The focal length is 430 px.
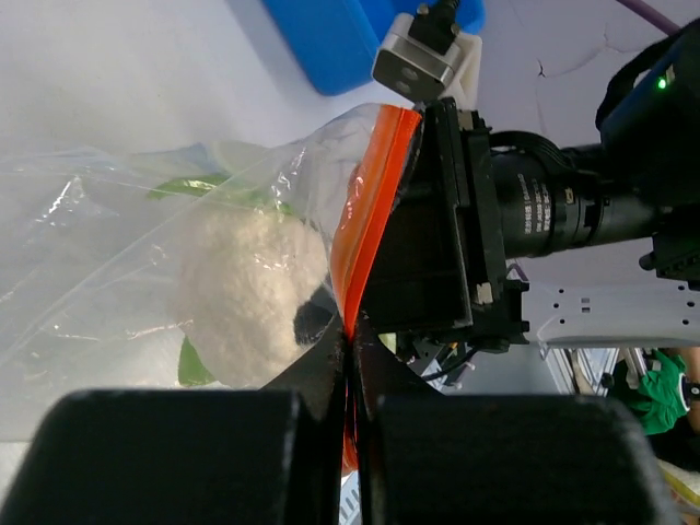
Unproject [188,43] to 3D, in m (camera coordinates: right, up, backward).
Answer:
(-0.164, 0.214, -0.430)

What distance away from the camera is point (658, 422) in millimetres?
1209

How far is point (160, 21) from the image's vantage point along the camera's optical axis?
412 millimetres

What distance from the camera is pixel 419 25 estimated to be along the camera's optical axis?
21.6cm

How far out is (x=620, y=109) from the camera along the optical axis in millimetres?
192

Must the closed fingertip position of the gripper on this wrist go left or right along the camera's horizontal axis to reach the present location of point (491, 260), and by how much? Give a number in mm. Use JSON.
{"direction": "right", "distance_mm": 65}

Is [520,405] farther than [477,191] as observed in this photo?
No

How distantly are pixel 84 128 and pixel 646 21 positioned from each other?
66.7 cm

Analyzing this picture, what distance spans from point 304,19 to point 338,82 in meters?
0.08

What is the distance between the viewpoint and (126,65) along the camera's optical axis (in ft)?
1.26

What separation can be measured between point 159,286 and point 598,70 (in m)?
0.64

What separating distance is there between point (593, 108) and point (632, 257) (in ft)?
0.83

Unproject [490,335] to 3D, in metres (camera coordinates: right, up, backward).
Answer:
(0.168, -0.095, -0.514)

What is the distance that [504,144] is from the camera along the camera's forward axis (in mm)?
212

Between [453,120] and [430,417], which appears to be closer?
[430,417]

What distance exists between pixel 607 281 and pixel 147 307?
2.358 ft

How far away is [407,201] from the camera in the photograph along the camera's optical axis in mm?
198

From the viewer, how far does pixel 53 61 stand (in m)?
0.34

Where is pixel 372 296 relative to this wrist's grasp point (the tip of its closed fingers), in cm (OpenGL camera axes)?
(1.2, -0.1, -5.0)

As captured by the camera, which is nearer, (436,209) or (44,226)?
(436,209)

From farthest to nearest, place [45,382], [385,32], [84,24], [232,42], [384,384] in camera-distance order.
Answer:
[385,32], [232,42], [84,24], [45,382], [384,384]

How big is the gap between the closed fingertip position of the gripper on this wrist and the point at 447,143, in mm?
89

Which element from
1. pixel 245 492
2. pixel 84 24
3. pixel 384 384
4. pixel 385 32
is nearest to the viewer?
pixel 245 492

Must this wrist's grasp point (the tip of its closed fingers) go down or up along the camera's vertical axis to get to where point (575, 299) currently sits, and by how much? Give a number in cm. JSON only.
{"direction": "down", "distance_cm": 3.0}

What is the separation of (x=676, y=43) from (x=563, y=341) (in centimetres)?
38.1

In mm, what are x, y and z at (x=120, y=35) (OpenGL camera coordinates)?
(-207, 198, -383)

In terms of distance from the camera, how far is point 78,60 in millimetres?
355
